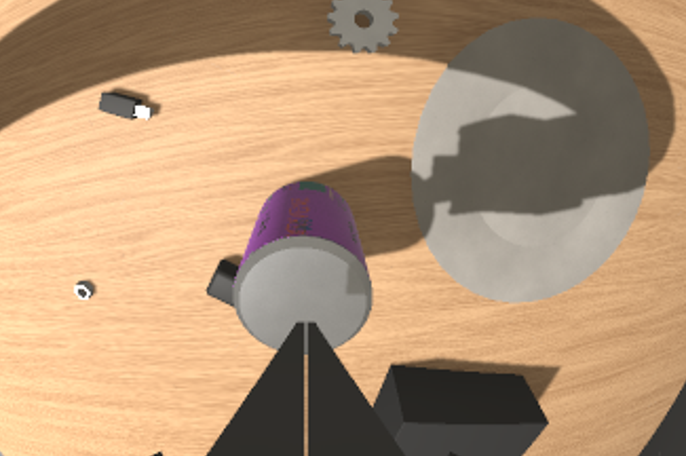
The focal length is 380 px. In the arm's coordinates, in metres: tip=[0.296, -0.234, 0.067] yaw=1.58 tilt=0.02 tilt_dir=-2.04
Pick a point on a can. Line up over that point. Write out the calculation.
Can: at (302, 267)
Going straight down, the gripper lands at: (307, 291)
Offset right in the image: about -0.002 m
Offset up in the image: about 0.014 m
Image right, in the arm's axes = (cos(yaw), sin(yaw)) = (cos(1.58), sin(1.58)) = (-0.009, 1.000)
Image up, in the arm's axes = (-sin(yaw), cos(yaw)) = (-1.000, -0.009)
Move = offset right * image right + offset up * image up = -0.002 * (-0.009, 1.000) + 0.014 * (-1.000, -0.009) = (-0.014, -0.002) m
Target = tip + move = (0.296, -0.234) + (-0.014, -0.002) = (0.282, -0.236) m
Length of the move = sqrt((-0.014)^2 + (-0.002)^2) = 0.014 m
Lined up before moving (within 0.02 m)? 0.014 < 0.02, so yes
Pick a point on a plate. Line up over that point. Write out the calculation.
Plate: at (528, 161)
Going straight down, the gripper lands at: (307, 291)
Offset right in the image: about 0.174 m
Offset up in the image: about 0.052 m
Image right, in the arm's axes = (cos(yaw), sin(yaw)) = (cos(1.58), sin(1.58)) = (-0.009, 1.000)
Image up, in the arm's axes = (-sin(yaw), cos(yaw)) = (-1.000, -0.009)
Move = offset right * image right + offset up * image up = 0.174 * (-0.009, 1.000) + 0.052 * (-1.000, -0.009) = (-0.054, 0.174) m
Target = tip + move = (0.296, -0.234) + (-0.054, 0.174) = (0.242, -0.060) m
Length of the move = sqrt((-0.054)^2 + 0.174^2) = 0.182 m
Lined up before moving (within 0.02 m)? 0.182 >= 0.02, so no
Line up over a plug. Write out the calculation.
Plug: at (123, 106)
Going straight down, the gripper lands at: (307, 291)
Offset right in the image: about -0.134 m
Offset up in the image: about 0.091 m
Image right, in the arm's axes = (cos(yaw), sin(yaw)) = (cos(1.58), sin(1.58)) = (-0.009, 1.000)
Image up, in the arm's axes = (-sin(yaw), cos(yaw)) = (-1.000, -0.009)
Move = offset right * image right + offset up * image up = -0.134 * (-0.009, 1.000) + 0.091 * (-1.000, -0.009) = (-0.090, -0.135) m
Target = tip + move = (0.296, -0.234) + (-0.090, -0.135) = (0.206, -0.369) m
Length of the move = sqrt((-0.090)^2 + (-0.135)^2) = 0.162 m
Lined up before moving (within 0.02 m)? 0.162 >= 0.02, so no
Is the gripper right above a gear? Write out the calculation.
Gear: at (361, 34)
Going straight down, the gripper lands at: (307, 291)
Offset right in the image: about 0.034 m
Offset up in the image: about 0.134 m
Image right, in the arm's axes = (cos(yaw), sin(yaw)) = (cos(1.58), sin(1.58)) = (-0.009, 1.000)
Image up, in the arm's axes = (-sin(yaw), cos(yaw)) = (-1.000, -0.009)
Move = offset right * image right + offset up * image up = 0.034 * (-0.009, 1.000) + 0.134 * (-1.000, -0.009) = (-0.134, 0.033) m
Target = tip + move = (0.296, -0.234) + (-0.134, 0.033) = (0.162, -0.201) m
Length of the move = sqrt((-0.134)^2 + 0.033^2) = 0.138 m
Lined up (within 0.02 m)? 0.138 >= 0.02, so no
